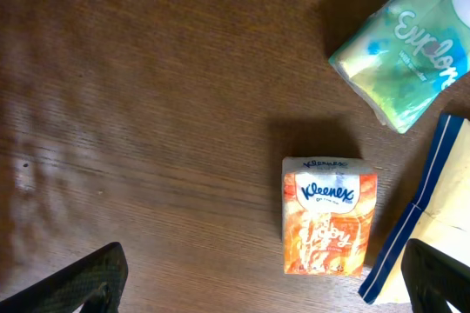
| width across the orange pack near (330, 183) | 5 cm. |
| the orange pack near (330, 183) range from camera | 15 cm. |
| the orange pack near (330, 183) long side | 7 cm. |
